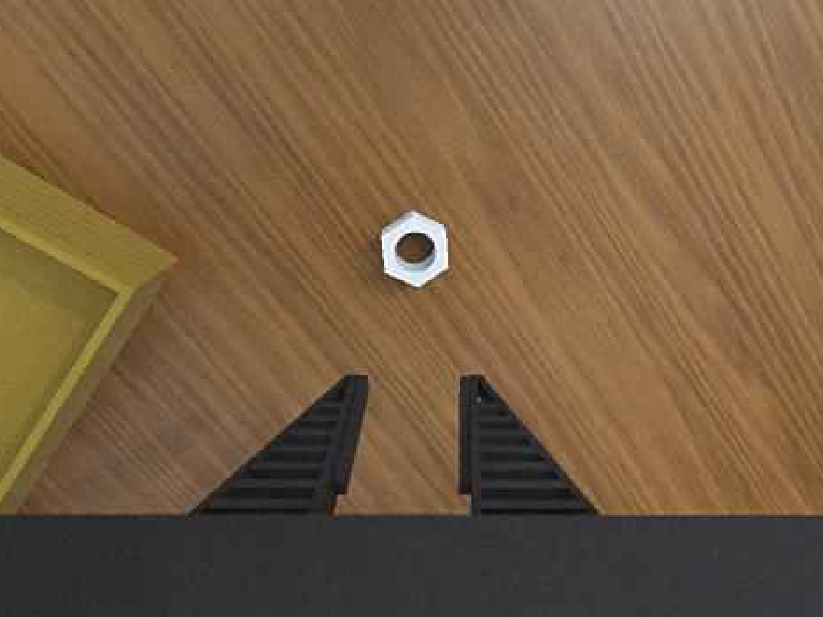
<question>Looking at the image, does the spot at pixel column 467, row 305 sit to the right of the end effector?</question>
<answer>yes</answer>
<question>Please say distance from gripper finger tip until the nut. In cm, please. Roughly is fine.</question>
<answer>6 cm</answer>
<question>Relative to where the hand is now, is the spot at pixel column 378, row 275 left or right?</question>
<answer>left</answer>
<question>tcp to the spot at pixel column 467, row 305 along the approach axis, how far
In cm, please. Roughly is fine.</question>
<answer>6 cm</answer>
